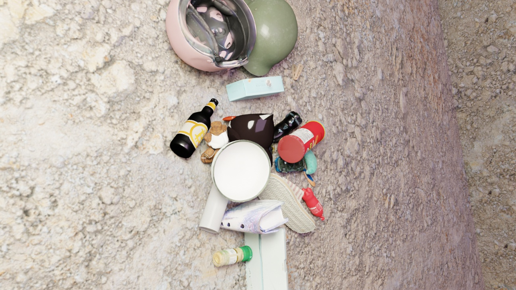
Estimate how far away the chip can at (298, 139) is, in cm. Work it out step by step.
Edge pixels: (279, 156), (324, 128)
True size across the view ~ 17.1 cm
Apparent size = sqrt((324 - 279)**2 + (156 - 128)**2) = 53 px
Focal length ~ 370 px
Distance from the camera = focal length * true size / apparent size = 370 * 17.1 / 53 = 119.4 cm
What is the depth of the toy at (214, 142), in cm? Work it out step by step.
Edge pixels: (224, 124), (204, 163)
True size across the view ~ 11.3 cm
Apparent size = sqrt((224 - 204)**2 + (163 - 124)**2) = 44 px
Distance from the camera = focal length * true size / apparent size = 370 * 11.3 / 44 = 95.0 cm
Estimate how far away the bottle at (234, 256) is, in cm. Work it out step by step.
Edge pixels: (212, 260), (252, 252)
True size across the view ~ 10.8 cm
Apparent size = sqrt((252 - 212)**2 + (260 - 252)**2) = 41 px
Distance from the camera = focal length * true size / apparent size = 370 * 10.8 / 41 = 97.5 cm
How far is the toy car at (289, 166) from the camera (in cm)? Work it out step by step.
Edge pixels: (274, 164), (305, 166)
True size across the view ~ 10.1 cm
Apparent size = sqrt((305 - 274)**2 + (166 - 164)**2) = 31 px
Distance from the camera = focal length * true size / apparent size = 370 * 10.1 / 31 = 120.5 cm
